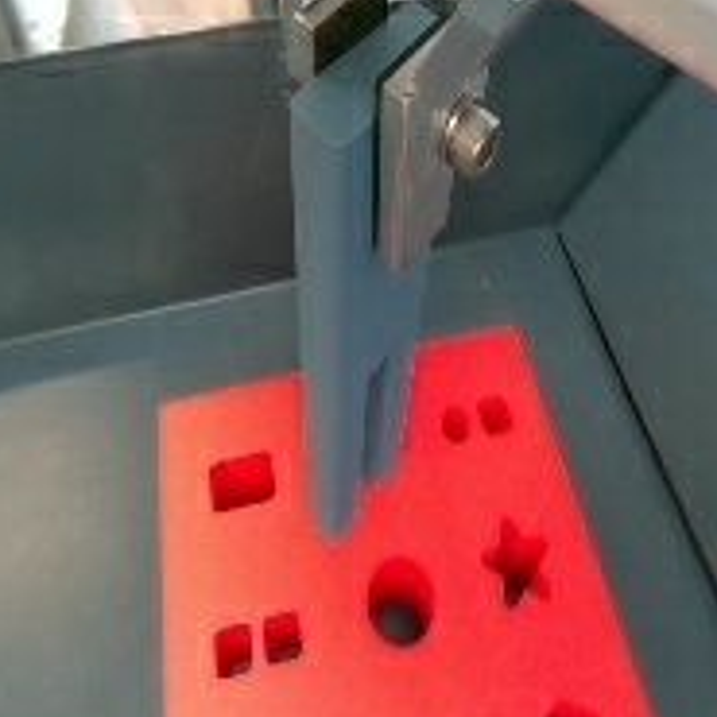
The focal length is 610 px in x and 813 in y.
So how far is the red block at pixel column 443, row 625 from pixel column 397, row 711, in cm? Roughly 4 cm
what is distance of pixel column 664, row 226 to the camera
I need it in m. Roughly 0.43 m
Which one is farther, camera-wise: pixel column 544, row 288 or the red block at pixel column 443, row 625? Pixel column 544, row 288
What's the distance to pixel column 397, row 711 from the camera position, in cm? Roughly 29 cm
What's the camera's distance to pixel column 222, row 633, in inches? Roughly 12 in
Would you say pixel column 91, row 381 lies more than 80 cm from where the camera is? No
